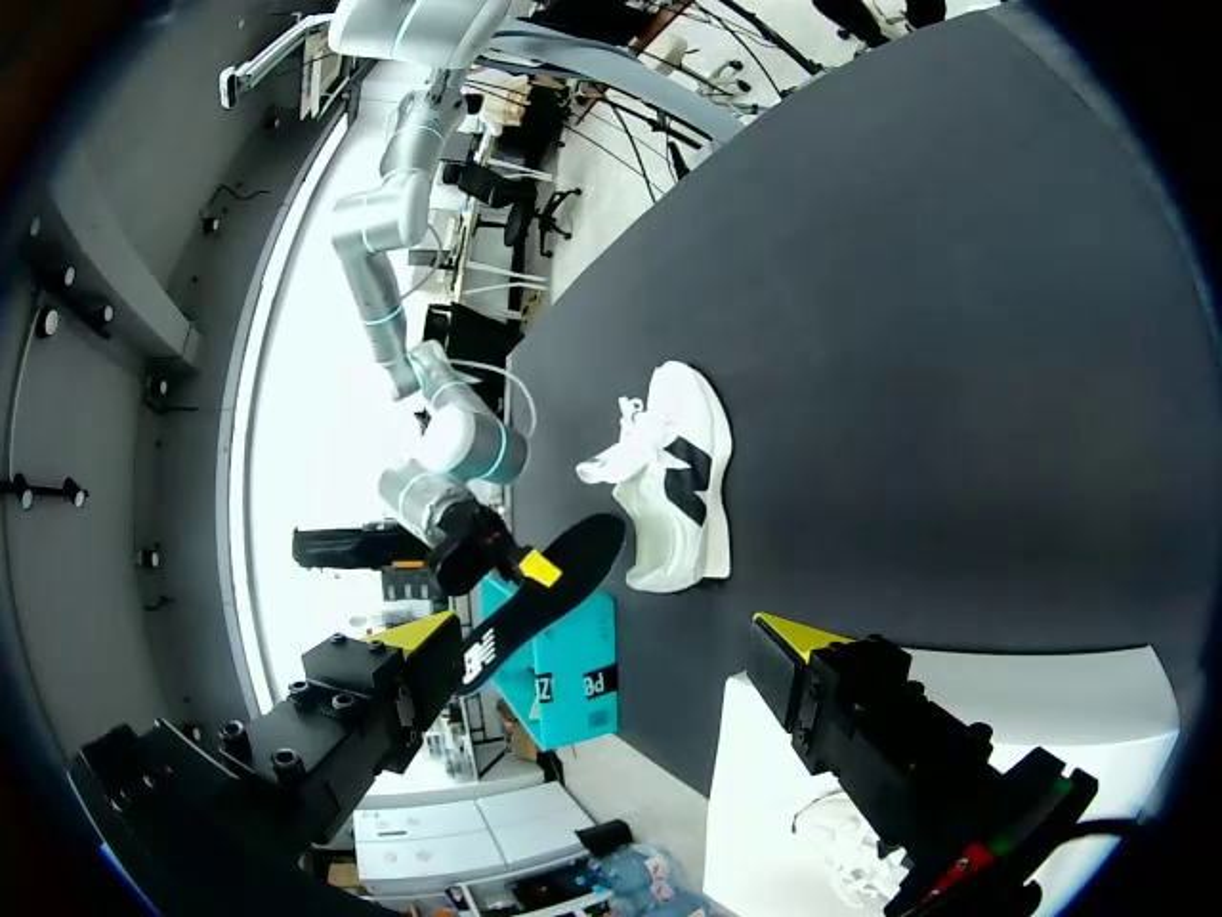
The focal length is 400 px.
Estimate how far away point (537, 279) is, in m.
3.17
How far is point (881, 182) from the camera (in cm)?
26.4
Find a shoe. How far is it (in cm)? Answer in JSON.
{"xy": [669, 459], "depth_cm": 46.3}
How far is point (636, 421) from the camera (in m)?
0.49
